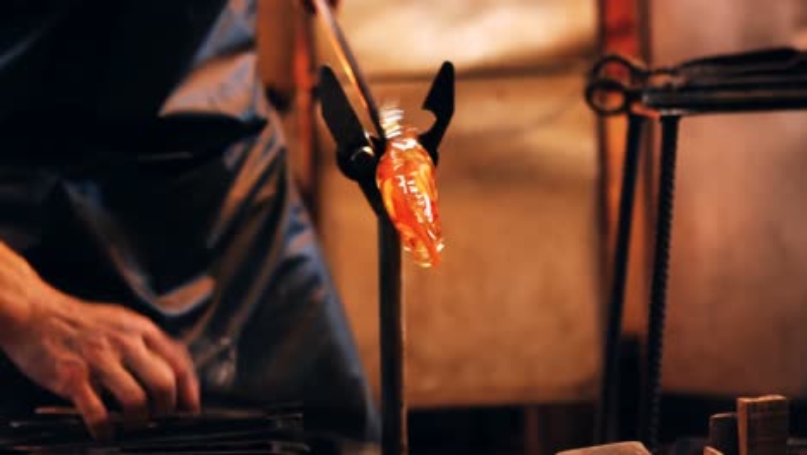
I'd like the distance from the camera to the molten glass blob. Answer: roughly 1.42 m
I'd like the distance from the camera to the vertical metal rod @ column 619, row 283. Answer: roughly 2.17 m
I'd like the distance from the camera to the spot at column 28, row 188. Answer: roughly 2.00 m
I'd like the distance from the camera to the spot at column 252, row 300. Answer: roughly 2.16 m
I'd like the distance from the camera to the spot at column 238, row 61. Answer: roughly 2.27 m
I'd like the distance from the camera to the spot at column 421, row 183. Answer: roughly 1.43 m
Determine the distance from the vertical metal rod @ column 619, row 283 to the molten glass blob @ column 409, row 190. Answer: roughly 0.80 m
